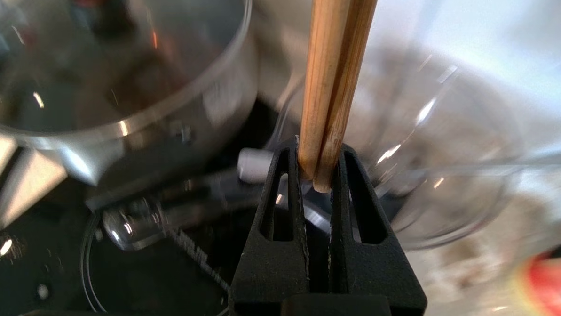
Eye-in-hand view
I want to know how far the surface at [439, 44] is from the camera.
The depth is 0.263 m.

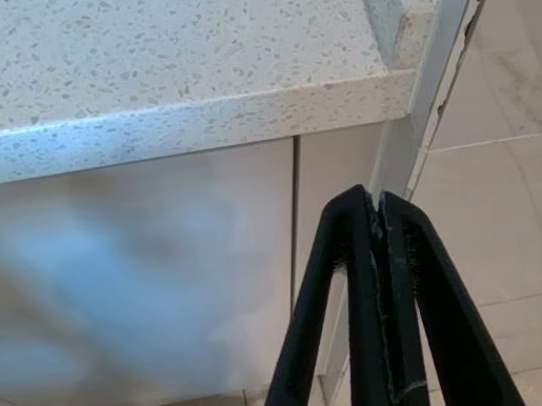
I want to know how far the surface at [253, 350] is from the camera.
The depth is 0.724 m.

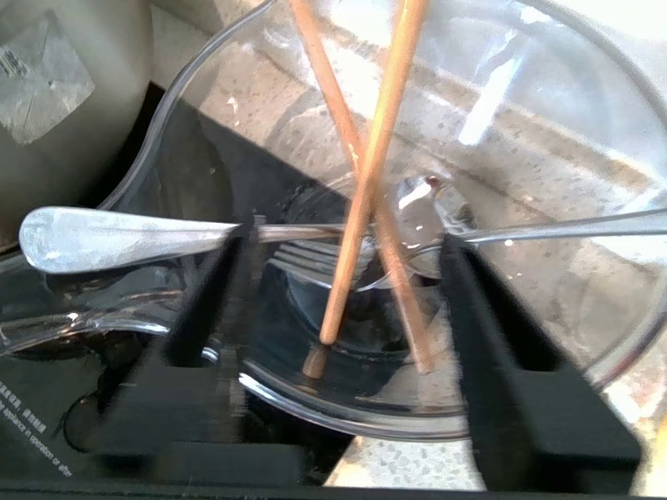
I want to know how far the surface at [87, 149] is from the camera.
The depth is 0.214 m.

